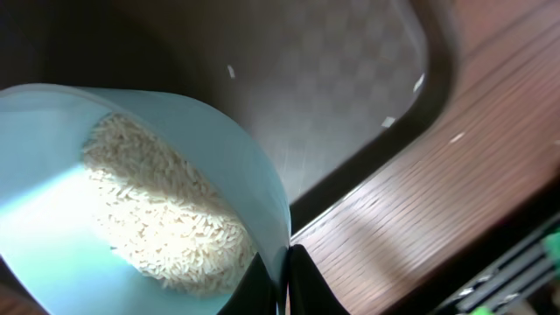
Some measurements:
Prompt: Which way should the end effector shift to line up with the light-blue cup, left or right?
Response: Left

Prompt: how far do I still have to push forward to be even with the light-blue cup
Response: About 1.4 centimetres

